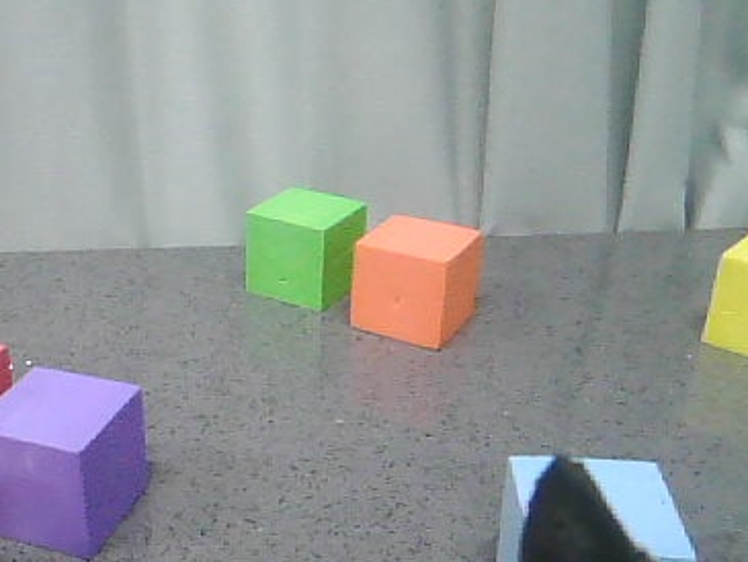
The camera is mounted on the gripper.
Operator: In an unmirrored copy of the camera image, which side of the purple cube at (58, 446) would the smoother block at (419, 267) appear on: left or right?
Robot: Right.
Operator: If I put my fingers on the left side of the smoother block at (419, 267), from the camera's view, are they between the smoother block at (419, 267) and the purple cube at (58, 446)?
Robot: Yes.
